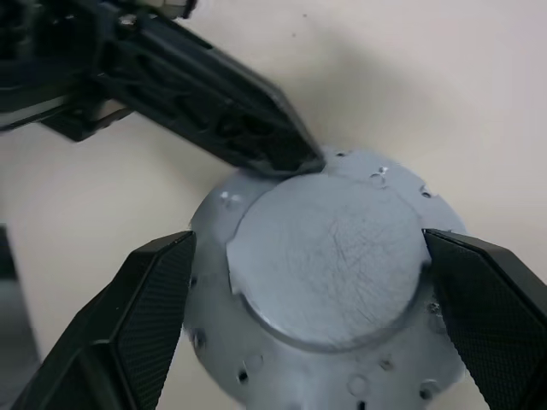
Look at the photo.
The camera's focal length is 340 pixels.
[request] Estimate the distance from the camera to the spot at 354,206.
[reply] 4.0 inches
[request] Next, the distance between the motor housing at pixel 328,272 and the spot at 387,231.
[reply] 0.9 inches
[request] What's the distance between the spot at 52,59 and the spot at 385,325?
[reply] 4.4 inches
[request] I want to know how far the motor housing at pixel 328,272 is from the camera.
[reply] 3.6 inches
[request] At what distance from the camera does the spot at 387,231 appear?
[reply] 3.8 inches
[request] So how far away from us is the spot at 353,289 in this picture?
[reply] 3.5 inches
